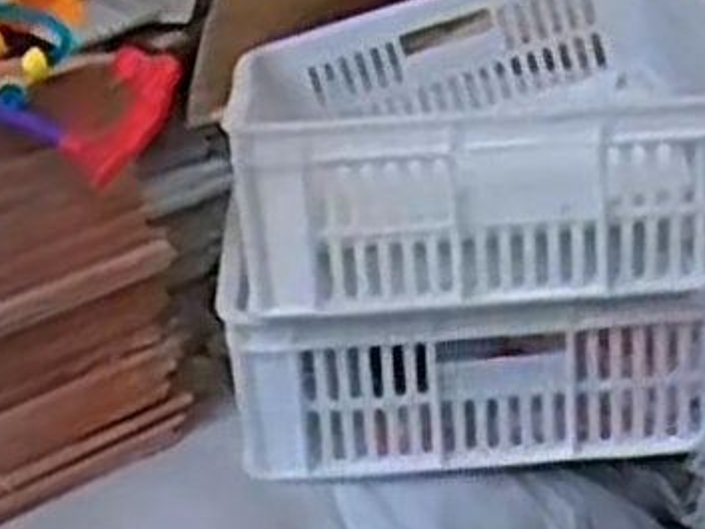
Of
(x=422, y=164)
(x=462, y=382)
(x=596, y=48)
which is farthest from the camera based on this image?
(x=596, y=48)

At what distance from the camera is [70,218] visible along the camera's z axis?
3.708ft

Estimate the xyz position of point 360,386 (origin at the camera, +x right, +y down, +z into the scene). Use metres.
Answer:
(0.006, 0.093, 1.181)

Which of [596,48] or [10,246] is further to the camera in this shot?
[596,48]

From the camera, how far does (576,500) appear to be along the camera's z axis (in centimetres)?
123.3

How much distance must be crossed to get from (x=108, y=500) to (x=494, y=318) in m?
0.318

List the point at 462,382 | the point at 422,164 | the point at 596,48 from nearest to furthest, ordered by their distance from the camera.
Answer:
1. the point at 422,164
2. the point at 462,382
3. the point at 596,48

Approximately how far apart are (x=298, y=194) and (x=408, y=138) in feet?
0.284

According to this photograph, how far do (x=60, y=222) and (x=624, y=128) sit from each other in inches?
16.10

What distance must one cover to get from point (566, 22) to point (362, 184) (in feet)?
2.240

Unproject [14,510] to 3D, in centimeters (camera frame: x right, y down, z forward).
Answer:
(-25.9, 18.9, 118.1)

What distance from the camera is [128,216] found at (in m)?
1.165

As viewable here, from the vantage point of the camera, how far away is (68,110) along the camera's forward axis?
1.114m

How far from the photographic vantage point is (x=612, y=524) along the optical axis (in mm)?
1248

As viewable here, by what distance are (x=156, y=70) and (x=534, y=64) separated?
810 mm

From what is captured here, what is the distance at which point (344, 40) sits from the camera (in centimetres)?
163.3

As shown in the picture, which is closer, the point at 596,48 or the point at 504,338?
the point at 504,338

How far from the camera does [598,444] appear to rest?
1.230 metres

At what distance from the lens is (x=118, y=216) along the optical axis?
1163mm

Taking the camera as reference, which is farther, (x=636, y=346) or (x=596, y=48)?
(x=596, y=48)

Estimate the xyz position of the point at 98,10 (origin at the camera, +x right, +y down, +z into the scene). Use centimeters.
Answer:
(-28.9, -28.9, 177.3)

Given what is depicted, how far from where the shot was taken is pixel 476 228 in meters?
1.114

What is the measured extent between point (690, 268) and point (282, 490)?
0.350m
